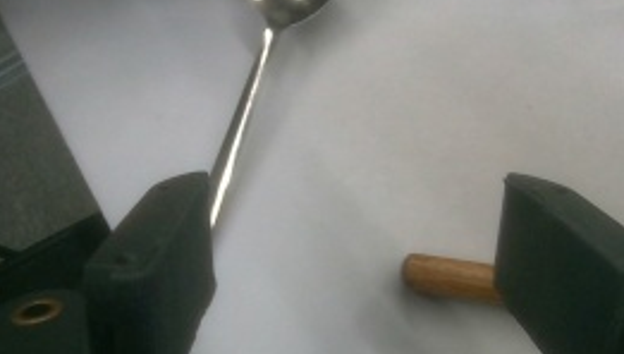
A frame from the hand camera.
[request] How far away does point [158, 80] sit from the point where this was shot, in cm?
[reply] It's about 21.1 cm away.
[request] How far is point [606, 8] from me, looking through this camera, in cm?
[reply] Estimated at 20.1 cm.
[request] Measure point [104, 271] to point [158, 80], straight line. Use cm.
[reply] I get 15.7 cm.
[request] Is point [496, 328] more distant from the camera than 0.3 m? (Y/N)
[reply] N
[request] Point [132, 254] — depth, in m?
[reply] 0.071 m.
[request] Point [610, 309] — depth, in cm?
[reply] Roughly 6.9 cm.
